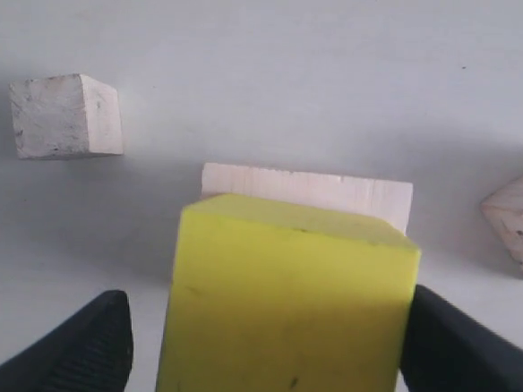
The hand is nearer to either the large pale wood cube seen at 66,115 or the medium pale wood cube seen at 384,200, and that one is the medium pale wood cube.
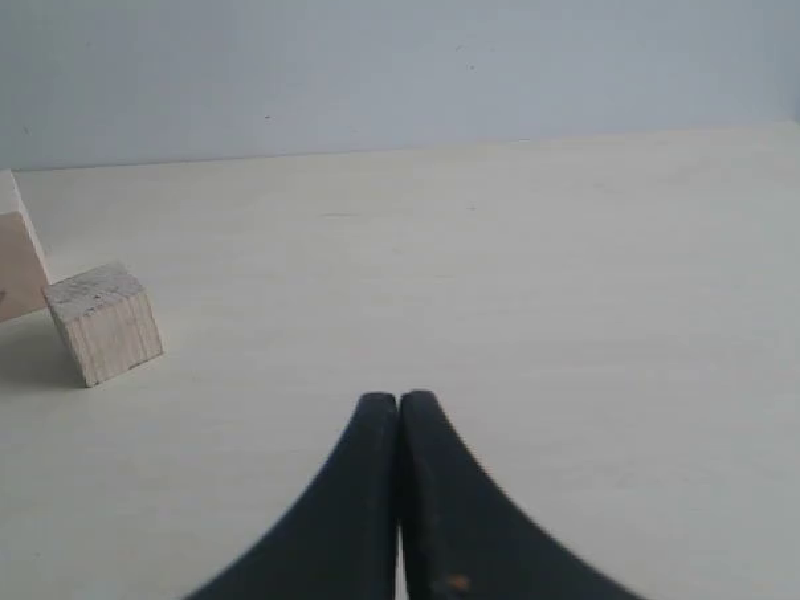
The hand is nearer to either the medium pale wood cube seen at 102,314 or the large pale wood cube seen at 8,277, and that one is the medium pale wood cube.
